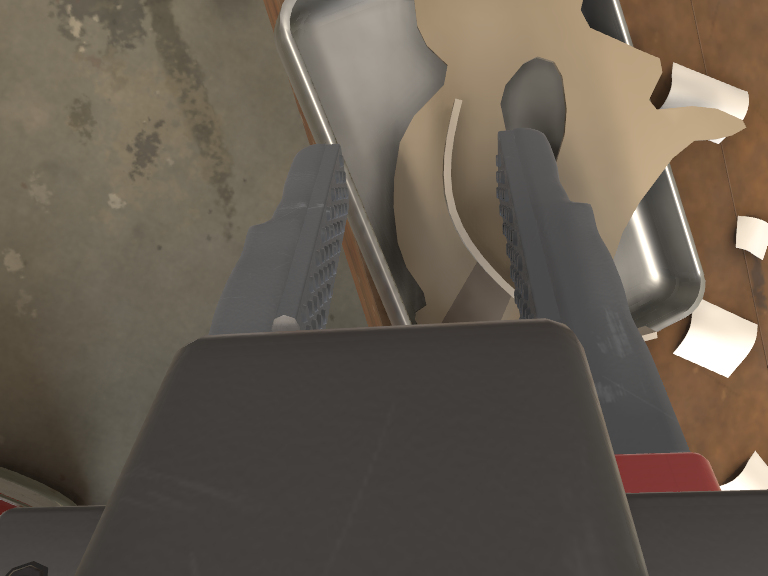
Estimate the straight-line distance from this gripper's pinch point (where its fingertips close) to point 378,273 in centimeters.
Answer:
6.1

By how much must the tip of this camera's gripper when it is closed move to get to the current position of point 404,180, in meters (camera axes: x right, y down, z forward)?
(-0.002, -0.007, 0.061)

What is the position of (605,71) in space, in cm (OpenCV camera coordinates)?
(7.2, -7.0, 22.1)

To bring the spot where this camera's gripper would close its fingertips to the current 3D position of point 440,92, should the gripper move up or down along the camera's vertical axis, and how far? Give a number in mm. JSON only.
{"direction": "up", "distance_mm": 35}

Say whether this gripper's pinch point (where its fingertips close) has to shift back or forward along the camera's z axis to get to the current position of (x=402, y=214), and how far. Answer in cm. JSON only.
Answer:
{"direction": "forward", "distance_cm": 6.3}

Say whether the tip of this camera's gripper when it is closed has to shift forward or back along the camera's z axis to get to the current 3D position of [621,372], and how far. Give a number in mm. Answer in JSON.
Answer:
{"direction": "back", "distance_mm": 77}

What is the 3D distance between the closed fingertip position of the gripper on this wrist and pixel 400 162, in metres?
0.06

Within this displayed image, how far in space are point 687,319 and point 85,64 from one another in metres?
0.73

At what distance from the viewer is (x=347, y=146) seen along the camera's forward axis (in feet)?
0.76

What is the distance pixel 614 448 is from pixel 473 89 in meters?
0.17

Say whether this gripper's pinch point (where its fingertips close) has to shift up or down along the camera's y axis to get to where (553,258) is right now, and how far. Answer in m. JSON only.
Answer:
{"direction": "down", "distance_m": 0.024}

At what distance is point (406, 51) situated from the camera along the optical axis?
23.2 centimetres

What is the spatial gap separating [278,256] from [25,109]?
768 mm

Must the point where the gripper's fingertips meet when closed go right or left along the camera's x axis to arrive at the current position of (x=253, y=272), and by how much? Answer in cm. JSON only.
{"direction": "left", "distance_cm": 3.2}

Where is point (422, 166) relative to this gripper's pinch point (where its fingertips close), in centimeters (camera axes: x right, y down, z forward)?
(0.4, -1.1, 6.1)

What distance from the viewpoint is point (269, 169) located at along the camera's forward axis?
83.4cm

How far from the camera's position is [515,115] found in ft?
0.80

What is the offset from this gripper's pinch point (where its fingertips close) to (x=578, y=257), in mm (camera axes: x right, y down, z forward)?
(23, 24, -54)

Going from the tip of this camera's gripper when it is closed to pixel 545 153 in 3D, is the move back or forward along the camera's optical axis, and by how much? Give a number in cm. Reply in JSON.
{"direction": "back", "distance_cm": 2.0}

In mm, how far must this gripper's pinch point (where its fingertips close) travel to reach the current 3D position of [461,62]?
76
